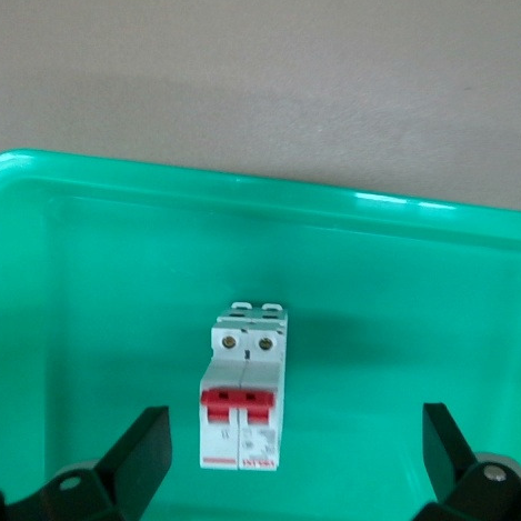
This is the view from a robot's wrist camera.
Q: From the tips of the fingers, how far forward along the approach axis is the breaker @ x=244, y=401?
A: 1.8 centimeters
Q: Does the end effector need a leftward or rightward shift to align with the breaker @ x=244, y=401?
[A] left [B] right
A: A
